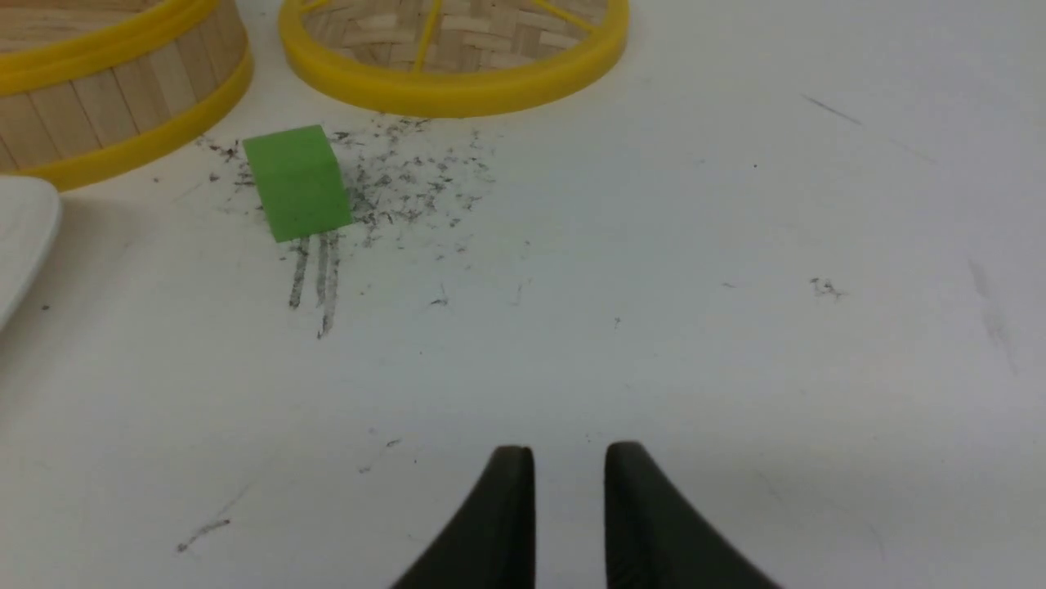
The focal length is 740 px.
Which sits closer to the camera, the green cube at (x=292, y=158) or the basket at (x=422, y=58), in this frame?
The green cube.
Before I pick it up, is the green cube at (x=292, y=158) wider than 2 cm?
Yes.
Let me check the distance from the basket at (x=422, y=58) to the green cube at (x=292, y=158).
0.125 m.
